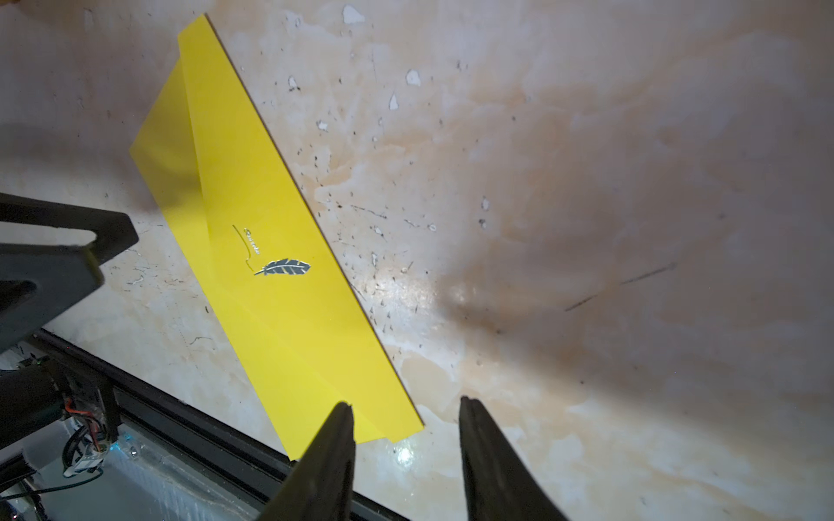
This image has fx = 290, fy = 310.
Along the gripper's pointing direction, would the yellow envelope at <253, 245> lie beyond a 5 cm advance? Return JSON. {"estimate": true}
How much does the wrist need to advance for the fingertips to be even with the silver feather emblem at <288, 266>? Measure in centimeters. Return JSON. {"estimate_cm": 7.6}
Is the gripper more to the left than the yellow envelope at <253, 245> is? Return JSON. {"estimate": false}
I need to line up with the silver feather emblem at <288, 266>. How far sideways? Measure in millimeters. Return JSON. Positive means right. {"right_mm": -66}
